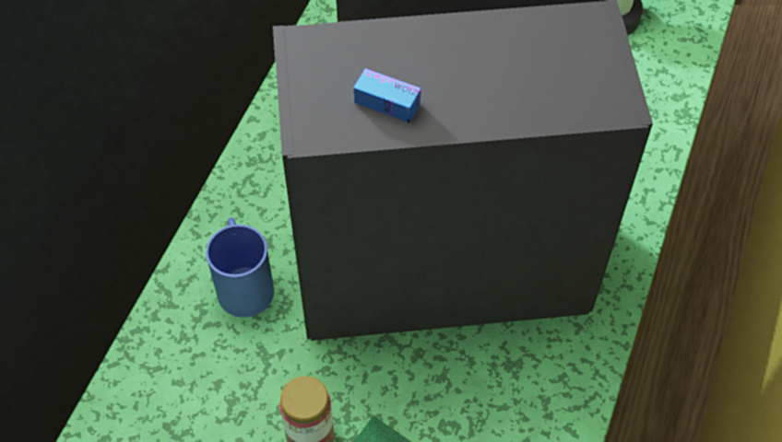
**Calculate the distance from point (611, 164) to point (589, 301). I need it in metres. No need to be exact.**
0.3 m.

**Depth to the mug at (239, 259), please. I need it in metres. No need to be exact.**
1.6 m.

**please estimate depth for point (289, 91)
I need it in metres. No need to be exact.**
1.2 m.

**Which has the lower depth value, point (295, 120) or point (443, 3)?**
Point (295, 120).

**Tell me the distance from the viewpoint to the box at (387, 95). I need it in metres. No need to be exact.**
1.2 m.

